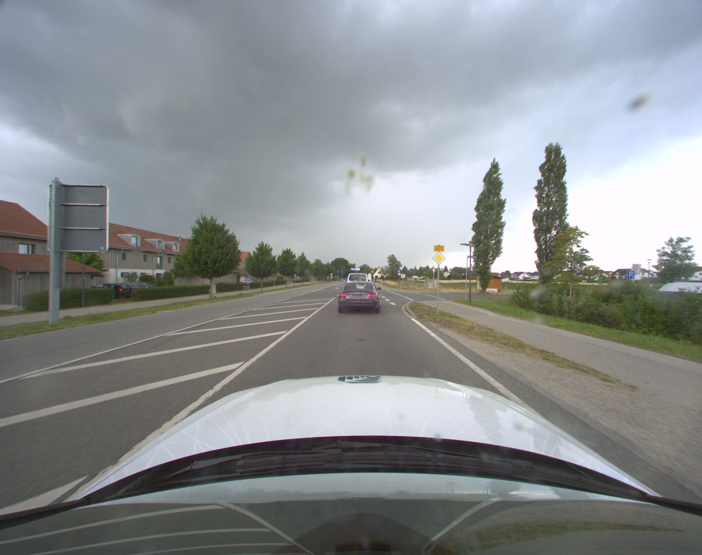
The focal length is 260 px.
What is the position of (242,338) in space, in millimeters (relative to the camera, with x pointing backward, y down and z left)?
(-6723, 1575, 2904)

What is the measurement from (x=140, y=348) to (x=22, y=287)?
19.2 meters

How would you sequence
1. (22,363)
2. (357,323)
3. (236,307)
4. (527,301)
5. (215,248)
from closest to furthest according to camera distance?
(22,363)
(357,323)
(236,307)
(527,301)
(215,248)

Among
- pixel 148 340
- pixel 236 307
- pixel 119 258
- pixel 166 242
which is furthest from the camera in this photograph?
pixel 166 242

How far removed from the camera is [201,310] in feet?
43.2

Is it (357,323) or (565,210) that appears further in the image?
(565,210)

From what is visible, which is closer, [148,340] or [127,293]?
[148,340]

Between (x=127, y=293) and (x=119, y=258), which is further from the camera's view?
(x=119, y=258)

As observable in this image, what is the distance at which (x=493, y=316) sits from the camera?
38.6 ft

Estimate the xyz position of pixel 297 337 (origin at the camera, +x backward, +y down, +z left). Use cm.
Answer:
(-684, 157, 152)

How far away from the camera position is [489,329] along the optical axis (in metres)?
8.08

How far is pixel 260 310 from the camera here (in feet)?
41.2

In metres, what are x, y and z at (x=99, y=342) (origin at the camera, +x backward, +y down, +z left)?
(-6.58, 1.64, 6.42)

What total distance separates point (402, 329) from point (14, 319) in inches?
762

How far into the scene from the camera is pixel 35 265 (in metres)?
17.6

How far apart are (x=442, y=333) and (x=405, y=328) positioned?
117 cm

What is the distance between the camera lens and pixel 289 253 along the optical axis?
4753 centimetres

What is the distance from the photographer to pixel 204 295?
99.3 ft

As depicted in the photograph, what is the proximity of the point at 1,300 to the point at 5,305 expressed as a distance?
42 centimetres

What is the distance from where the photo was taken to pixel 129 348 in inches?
234

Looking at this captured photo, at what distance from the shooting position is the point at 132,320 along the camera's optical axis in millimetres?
10066

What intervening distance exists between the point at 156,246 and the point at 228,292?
831 inches

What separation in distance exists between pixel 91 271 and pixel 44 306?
16.1ft
